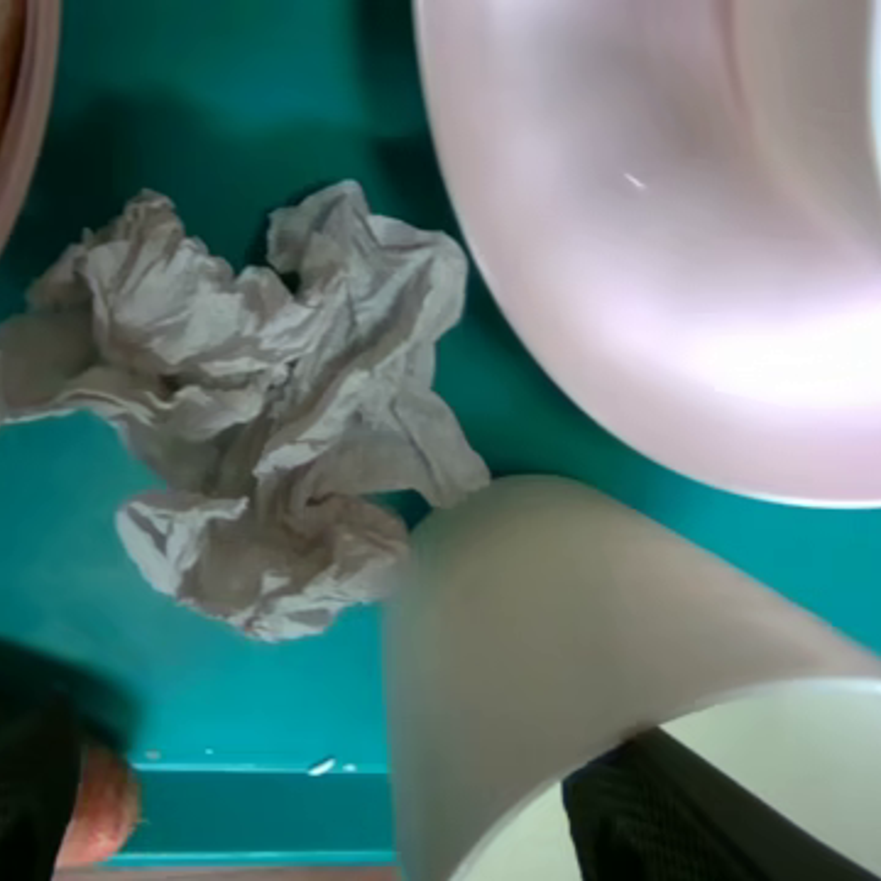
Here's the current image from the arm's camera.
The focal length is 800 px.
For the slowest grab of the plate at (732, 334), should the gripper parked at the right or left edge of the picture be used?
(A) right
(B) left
(B) left

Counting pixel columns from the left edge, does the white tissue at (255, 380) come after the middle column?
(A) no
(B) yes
(A) no

